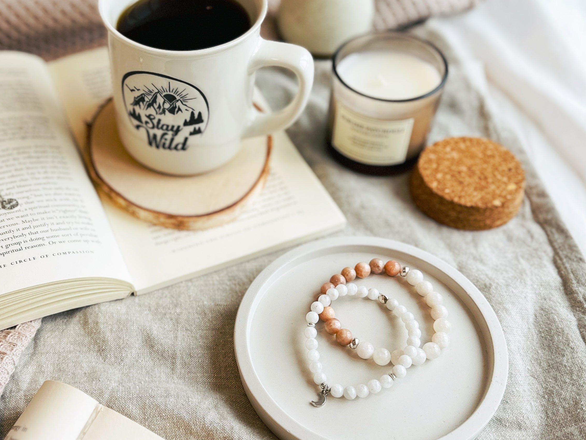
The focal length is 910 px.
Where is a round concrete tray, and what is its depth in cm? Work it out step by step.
Position in the image: (385, 414)
Endpoints: (236, 318), (496, 407)
Apparent size = sqrt((496 - 236)^2 + (407 - 318)^2) = 275 px
True size ≈ 12.7 cm
Depth = focal length * true size / apparent size = 910 * 12.7 / 275 = 42.0 cm
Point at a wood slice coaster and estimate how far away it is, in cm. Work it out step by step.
Position in the image: (174, 189)
Endpoints: (87, 165), (256, 194)
Apparent size = sqrt((256 - 87)^2 + (194 - 165)^2) = 171 px
True size ≈ 9.3 cm
Depth = focal length * true size / apparent size = 910 * 9.3 / 171 = 49.5 cm
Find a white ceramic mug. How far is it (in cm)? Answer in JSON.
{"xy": [199, 79], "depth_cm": 43.9}
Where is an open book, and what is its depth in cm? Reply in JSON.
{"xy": [54, 216], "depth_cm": 46.2}
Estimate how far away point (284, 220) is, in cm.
48.4
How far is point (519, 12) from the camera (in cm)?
59.2
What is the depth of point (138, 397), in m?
0.42
